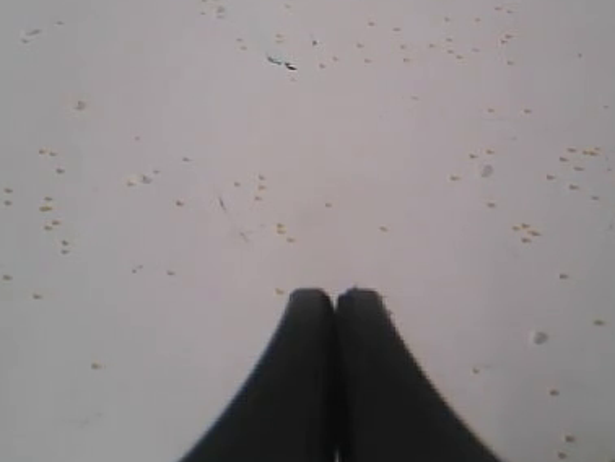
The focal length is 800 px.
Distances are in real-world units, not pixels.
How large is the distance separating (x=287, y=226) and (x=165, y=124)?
7.1 cm

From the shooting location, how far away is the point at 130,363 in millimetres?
252

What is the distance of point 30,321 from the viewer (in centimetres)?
26.5

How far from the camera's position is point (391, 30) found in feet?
1.055

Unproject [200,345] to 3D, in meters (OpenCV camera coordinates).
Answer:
(-0.032, 0.035, 0.252)

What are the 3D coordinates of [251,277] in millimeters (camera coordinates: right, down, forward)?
(-18, 15, 263)

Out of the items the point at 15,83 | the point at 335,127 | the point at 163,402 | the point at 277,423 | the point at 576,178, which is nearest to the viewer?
the point at 277,423

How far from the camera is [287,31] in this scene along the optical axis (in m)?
0.329

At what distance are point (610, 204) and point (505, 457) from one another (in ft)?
0.301

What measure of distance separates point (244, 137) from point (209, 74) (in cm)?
3.9

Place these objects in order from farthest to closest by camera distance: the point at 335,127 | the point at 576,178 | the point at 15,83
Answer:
1. the point at 15,83
2. the point at 335,127
3. the point at 576,178

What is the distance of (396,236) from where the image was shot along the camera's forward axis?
0.870 feet

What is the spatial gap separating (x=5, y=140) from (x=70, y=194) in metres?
0.043

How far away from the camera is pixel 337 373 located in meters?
0.093

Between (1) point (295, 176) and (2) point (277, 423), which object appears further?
(1) point (295, 176)

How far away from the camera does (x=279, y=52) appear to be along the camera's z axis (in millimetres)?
322

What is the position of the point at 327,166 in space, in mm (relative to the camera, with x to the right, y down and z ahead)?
(7, -23, 285)

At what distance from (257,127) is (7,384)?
0.120 metres

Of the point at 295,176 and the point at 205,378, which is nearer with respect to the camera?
the point at 205,378

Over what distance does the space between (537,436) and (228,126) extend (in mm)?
153

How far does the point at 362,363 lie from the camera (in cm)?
9.4

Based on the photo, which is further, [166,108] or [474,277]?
[166,108]

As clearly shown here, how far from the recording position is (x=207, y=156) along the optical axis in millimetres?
295
